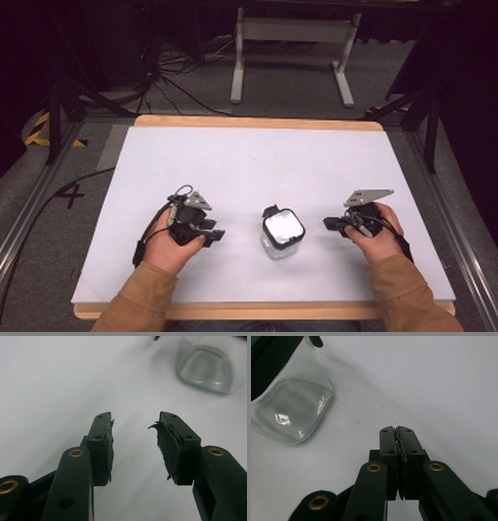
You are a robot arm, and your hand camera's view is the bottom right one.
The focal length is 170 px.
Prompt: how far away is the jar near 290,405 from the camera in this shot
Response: 0.175 m

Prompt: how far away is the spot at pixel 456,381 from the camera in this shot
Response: 0.167 m

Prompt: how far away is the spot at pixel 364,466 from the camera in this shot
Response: 0.071 m

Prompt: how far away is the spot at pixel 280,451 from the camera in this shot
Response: 0.155 m

